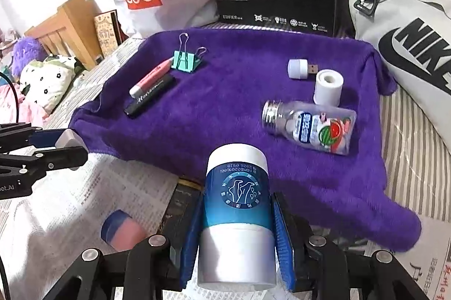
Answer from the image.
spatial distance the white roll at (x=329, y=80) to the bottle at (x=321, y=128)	2.7 inches
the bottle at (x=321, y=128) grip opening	1.5 inches
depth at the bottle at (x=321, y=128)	7.0 inches
